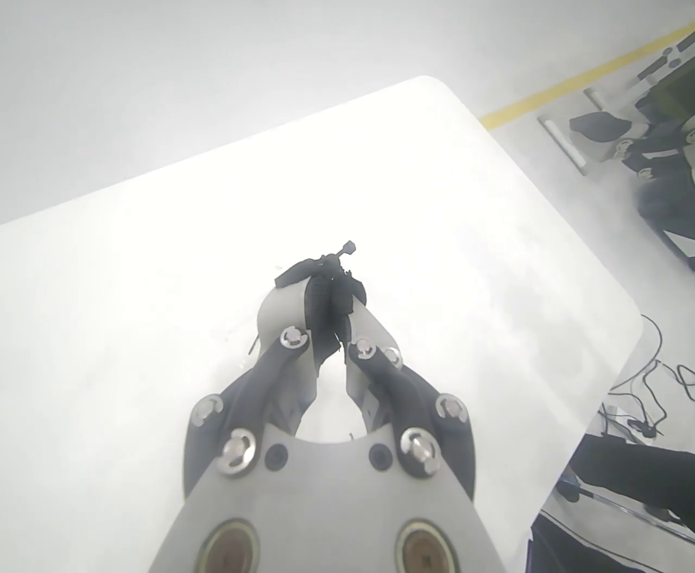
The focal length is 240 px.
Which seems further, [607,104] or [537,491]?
[607,104]

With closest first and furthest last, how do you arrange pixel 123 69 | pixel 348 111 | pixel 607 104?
pixel 348 111 → pixel 123 69 → pixel 607 104

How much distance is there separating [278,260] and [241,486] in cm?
25.9

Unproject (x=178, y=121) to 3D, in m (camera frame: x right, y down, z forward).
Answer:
(-0.685, -0.716, 1.063)

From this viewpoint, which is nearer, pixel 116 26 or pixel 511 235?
pixel 511 235

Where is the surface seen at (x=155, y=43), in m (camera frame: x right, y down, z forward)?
(-0.847, -1.145, 1.146)

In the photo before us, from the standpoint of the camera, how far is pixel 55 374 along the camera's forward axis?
0.22m

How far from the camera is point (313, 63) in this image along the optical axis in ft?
4.39

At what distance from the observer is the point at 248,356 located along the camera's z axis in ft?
0.85

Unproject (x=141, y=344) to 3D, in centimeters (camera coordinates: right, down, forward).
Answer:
(-19.2, 6.0, 24.1)

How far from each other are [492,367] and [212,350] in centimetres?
34.8

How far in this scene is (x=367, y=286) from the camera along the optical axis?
0.32 metres

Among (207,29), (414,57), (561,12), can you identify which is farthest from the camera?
(561,12)

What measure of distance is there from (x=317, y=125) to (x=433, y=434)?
0.42 metres

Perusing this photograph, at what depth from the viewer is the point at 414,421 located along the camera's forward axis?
67mm

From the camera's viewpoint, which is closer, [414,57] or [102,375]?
[102,375]

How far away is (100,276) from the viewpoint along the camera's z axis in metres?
0.25

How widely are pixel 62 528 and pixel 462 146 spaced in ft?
2.19

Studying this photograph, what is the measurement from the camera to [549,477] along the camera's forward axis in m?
0.30

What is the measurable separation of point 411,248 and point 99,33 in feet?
5.76

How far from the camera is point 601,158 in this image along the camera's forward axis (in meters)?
1.68

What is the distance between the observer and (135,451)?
21.6 cm

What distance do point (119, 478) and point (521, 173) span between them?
687 mm
